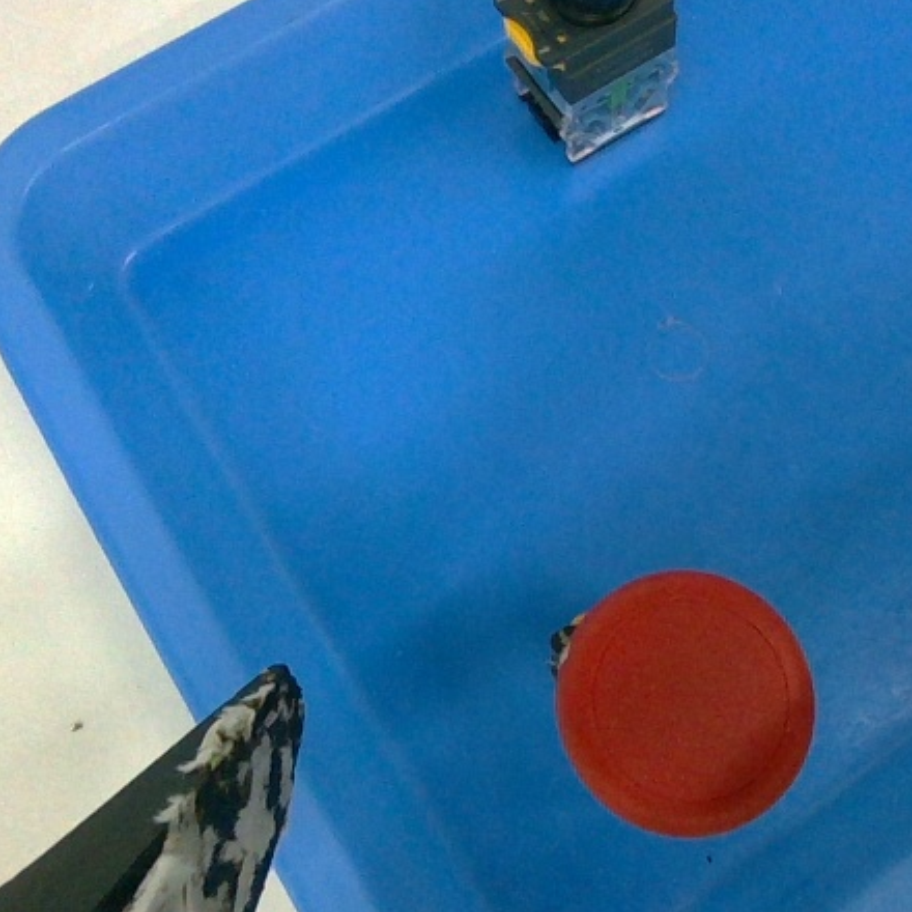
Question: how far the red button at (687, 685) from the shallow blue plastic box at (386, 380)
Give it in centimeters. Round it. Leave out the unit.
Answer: 13

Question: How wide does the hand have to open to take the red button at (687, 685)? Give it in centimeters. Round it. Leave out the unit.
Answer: 4

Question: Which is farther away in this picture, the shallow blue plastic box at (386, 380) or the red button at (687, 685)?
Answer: shallow blue plastic box

